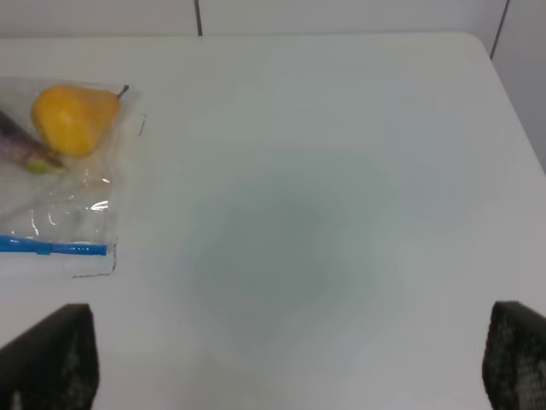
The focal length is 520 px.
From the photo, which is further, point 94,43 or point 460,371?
point 94,43

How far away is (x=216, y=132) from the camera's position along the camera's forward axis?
0.572m

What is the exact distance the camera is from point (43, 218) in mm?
490

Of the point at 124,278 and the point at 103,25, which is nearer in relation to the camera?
the point at 124,278

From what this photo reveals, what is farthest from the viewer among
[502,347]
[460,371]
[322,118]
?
[322,118]

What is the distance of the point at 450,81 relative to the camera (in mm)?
633

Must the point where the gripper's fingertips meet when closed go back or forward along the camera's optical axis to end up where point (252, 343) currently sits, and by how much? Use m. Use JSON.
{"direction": "forward", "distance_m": 0.289}

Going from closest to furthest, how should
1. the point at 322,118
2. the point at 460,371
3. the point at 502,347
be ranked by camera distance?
the point at 502,347
the point at 460,371
the point at 322,118

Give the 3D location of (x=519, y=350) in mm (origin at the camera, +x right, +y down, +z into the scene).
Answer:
(52, 31, 112)

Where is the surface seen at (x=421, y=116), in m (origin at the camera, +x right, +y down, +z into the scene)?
(0.165, -0.101, 0.590)

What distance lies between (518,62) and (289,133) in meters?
0.415

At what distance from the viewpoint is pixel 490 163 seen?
54.1cm

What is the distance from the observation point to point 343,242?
1.553 feet

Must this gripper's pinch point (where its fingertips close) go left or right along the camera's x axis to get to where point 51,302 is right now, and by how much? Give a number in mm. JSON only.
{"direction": "left", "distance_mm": 49}

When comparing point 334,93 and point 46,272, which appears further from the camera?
point 334,93

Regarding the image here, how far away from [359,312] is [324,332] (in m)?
0.035

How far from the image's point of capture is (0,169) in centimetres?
53.0

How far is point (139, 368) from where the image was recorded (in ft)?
1.298

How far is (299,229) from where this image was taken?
48.3 cm

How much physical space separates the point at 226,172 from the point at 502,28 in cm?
46.6

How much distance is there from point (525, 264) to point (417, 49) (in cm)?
33.8

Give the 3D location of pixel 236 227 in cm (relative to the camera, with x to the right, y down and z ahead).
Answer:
(-3.5, 2.0, 48.4)

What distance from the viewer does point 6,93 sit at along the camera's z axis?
0.614 meters

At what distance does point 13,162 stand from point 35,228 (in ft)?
0.298

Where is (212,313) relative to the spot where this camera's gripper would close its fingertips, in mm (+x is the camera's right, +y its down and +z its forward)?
(-54, 58, 305)

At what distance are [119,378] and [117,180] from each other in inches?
8.17

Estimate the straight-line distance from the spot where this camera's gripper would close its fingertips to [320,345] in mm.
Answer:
300
